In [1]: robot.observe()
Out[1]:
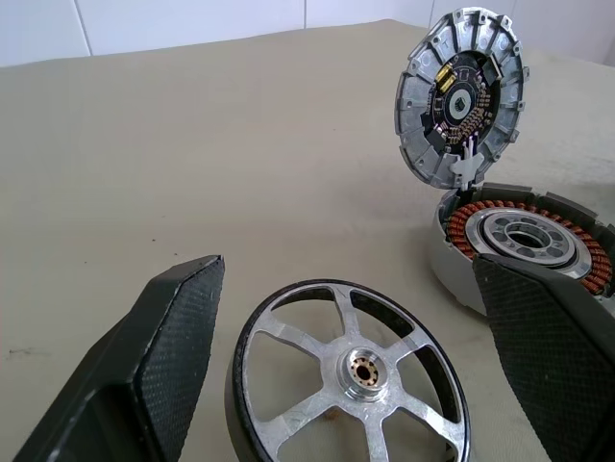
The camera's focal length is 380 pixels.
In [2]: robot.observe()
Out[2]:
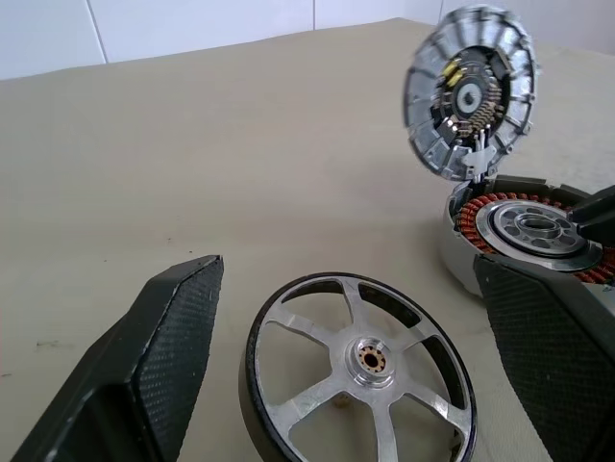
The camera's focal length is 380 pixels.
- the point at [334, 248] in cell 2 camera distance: 21.4 centimetres
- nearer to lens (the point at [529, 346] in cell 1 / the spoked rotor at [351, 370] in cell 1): the point at [529, 346] in cell 1
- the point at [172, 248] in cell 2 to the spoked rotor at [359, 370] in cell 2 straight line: 13.8 centimetres
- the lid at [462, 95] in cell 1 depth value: 19.8 centimetres
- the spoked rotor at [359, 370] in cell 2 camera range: 12.0 centimetres
